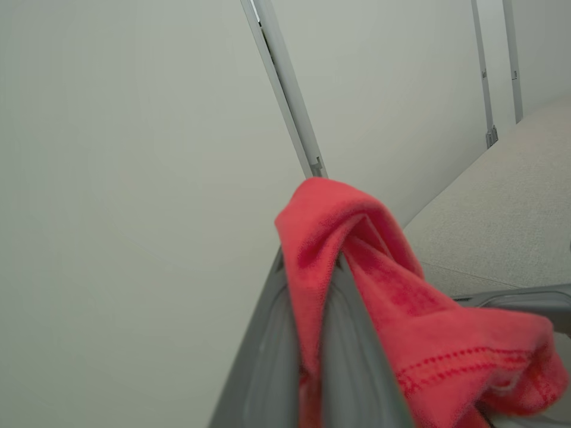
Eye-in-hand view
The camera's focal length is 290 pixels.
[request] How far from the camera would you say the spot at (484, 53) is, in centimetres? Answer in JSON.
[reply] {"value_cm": 121.9}
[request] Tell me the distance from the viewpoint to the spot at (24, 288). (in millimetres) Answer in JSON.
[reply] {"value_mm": 487}
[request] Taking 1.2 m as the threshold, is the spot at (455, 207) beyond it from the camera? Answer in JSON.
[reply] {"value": false}
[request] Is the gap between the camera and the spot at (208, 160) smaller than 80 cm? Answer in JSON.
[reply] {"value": true}
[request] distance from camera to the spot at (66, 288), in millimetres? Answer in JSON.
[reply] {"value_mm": 518}
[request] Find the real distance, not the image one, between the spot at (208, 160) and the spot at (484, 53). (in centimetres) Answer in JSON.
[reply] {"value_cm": 139.3}
